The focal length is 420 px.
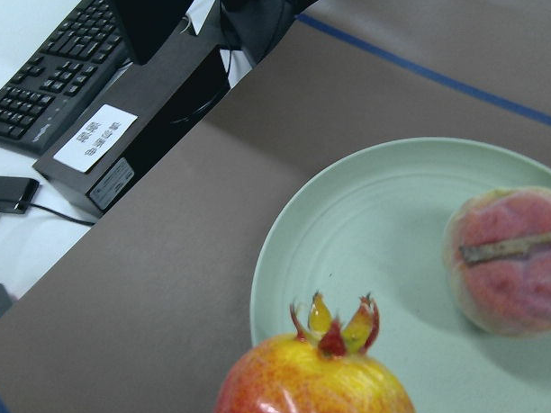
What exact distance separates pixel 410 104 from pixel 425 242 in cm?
13.5

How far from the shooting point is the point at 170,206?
33.7cm

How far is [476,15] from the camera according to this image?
405mm

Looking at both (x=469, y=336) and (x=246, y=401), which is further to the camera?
(x=469, y=336)

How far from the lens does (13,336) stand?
297 mm

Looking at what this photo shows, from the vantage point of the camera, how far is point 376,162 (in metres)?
0.30

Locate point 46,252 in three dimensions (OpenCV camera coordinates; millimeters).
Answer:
(-245, 49, 446)

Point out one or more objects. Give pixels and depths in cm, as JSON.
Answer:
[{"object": "black box", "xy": [162, 92], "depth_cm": 45.7}, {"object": "keyboard", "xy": [53, 73], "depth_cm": 57.3}]

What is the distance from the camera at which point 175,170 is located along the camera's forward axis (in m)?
0.36

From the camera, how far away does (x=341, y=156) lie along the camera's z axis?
13.39 inches

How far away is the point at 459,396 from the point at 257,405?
0.514 ft

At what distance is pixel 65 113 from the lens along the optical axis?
1.746ft

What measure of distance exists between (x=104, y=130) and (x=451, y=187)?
0.34 meters

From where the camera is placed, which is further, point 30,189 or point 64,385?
point 30,189

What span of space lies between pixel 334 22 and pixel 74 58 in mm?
376

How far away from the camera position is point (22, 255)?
0.45 meters

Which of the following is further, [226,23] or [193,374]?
[226,23]

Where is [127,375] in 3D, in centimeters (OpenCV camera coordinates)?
(-9.7, 11.1, 27.2)
